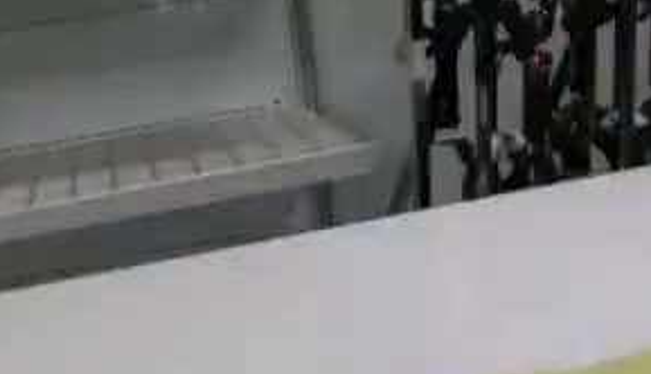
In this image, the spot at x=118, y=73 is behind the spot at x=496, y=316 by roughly 84 cm.
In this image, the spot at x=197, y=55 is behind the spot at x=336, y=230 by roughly 73 cm.
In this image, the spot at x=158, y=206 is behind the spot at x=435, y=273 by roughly 49 cm.
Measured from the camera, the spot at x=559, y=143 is 128 cm away.
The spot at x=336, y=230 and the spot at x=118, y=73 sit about 81 cm from each other.
